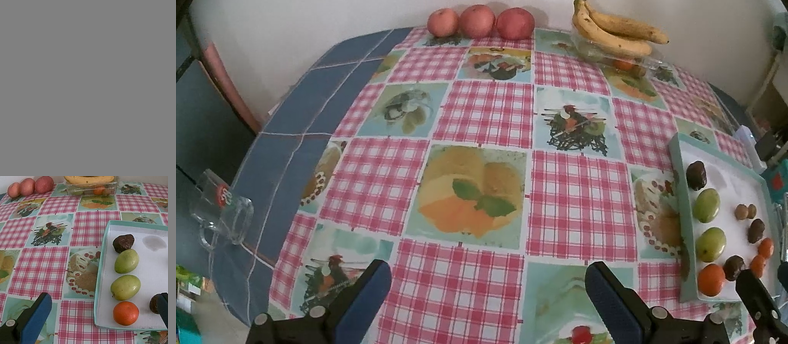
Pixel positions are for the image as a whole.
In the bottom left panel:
- Estimate the distance between the camera and the dark fruit located at [123, 243].
(a) 0.261 m (b) 0.557 m (c) 0.381 m
- a
- Estimate the distance between the camera and the checked tablecloth located at [95, 340].
(a) 0.099 m (b) 0.711 m (c) 0.191 m (d) 0.368 m
- c
- Estimate the distance between the camera and the spot at pixel [11, 243].
(a) 0.344 m (b) 0.634 m
- a
- Estimate the distance between the camera and the spot at pixel [145, 187].
(a) 0.234 m (b) 0.458 m (c) 0.119 m (d) 0.898 m
- b
- Estimate the distance between the camera and the shallow tray located at [164, 275].
(a) 0.050 m (b) 0.109 m (c) 0.512 m (d) 0.236 m
- d
